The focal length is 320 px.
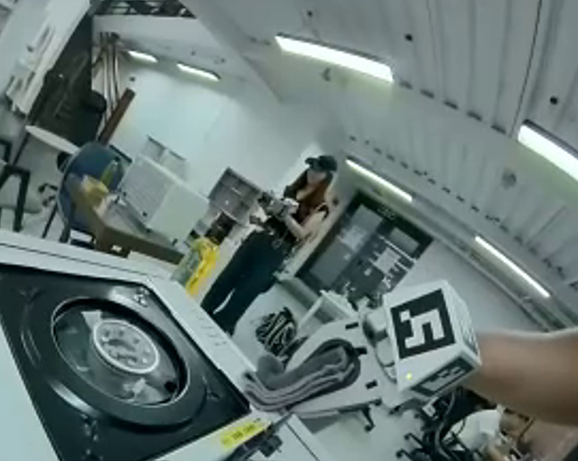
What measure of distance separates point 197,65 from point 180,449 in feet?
21.44

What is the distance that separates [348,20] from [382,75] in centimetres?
73.9

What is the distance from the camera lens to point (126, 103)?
5.52 m

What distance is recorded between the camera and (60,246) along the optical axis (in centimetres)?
48.7

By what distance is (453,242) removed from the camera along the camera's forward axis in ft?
17.92

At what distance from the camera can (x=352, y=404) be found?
295 millimetres

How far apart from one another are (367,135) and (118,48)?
17.995ft

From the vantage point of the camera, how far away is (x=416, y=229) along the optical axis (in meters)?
5.56

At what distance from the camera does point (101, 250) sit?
119.2 cm

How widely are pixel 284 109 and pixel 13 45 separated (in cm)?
392.5

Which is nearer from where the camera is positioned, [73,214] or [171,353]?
[171,353]

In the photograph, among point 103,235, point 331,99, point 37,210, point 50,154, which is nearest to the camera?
point 103,235

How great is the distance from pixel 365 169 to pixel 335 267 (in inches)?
66.39

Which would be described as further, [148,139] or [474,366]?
[148,139]

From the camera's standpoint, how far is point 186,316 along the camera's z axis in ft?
1.32

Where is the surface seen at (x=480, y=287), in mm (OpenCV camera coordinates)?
(3258, 811, 5288)

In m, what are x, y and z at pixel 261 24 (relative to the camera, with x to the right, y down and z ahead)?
(-0.230, -2.598, 3.924)

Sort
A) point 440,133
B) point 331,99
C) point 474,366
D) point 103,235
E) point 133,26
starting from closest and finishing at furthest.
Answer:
point 474,366, point 103,235, point 440,133, point 331,99, point 133,26

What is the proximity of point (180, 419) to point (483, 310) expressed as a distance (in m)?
6.12

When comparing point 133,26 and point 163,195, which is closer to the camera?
point 163,195

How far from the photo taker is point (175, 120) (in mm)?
5714

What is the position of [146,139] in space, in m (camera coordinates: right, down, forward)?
(-2.618, -1.834, 5.814)

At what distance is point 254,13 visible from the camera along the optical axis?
12.312 ft
